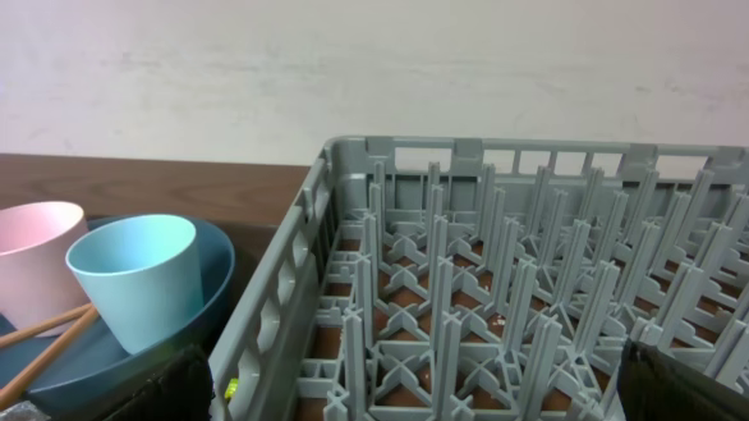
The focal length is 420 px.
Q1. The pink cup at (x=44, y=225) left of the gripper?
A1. yes

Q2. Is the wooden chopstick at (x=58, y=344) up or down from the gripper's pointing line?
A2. It's down in the gripper's frame.

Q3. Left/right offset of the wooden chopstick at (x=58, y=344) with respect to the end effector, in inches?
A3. From here, 9 in to the left.

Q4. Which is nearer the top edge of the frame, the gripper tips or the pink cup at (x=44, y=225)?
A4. The pink cup at (x=44, y=225) is nearer the top of the frame than the gripper tips.

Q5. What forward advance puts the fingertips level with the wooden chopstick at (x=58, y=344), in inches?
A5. 5 in.

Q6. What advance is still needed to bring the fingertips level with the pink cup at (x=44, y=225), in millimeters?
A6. Approx. 208 mm.

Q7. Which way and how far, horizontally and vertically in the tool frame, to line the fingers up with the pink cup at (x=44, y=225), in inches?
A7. The gripper should go 11 in to the left and 2 in down.

